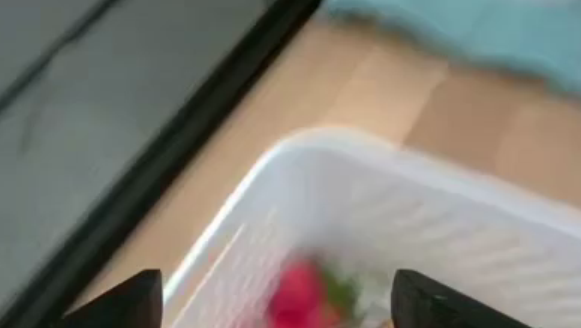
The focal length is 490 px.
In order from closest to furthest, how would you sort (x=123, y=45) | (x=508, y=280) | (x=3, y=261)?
1. (x=508, y=280)
2. (x=3, y=261)
3. (x=123, y=45)

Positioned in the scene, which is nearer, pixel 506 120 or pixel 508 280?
pixel 508 280

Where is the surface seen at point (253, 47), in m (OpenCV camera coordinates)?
(-0.024, -0.073, 0.315)

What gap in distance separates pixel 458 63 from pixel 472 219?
6.59 inches

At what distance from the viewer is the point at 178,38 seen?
64.25 inches

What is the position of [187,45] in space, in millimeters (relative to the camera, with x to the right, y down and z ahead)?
(-340, -385, 1601)

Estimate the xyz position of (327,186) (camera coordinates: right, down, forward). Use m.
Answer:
(0.014, 0.009, 0.192)

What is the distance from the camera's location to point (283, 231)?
0.19 meters

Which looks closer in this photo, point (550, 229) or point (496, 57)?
point (550, 229)

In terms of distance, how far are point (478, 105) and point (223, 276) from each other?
197 millimetres

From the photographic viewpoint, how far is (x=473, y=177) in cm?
26.4

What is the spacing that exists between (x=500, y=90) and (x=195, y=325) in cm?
23.0

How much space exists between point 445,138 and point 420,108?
0.03 m

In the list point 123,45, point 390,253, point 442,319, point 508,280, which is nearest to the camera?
point 442,319

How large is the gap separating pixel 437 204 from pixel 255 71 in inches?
6.71

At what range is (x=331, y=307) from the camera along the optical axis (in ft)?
0.68

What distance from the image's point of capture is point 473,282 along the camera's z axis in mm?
193

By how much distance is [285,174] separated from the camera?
17.6 cm

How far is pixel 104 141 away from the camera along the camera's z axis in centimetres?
139.6

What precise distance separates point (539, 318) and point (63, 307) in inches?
8.28

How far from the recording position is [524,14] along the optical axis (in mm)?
329

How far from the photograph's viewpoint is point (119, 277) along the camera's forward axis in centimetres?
23.7

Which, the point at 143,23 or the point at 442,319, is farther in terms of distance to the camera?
the point at 143,23
